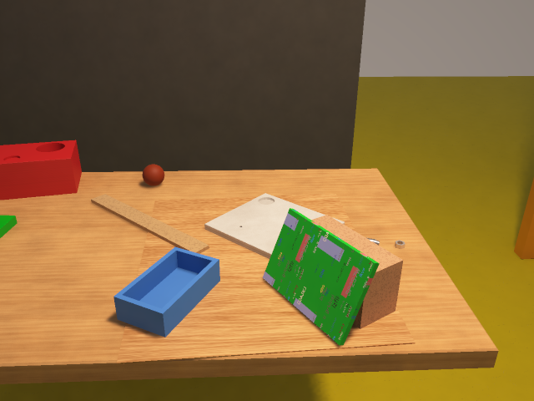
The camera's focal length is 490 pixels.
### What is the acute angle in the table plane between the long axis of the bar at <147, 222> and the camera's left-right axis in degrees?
40 deg

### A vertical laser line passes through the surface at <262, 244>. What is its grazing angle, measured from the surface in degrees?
89 deg

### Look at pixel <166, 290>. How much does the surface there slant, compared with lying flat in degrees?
0 deg

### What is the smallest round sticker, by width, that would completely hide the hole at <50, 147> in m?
0.05 m

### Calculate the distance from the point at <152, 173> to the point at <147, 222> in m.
0.14 m

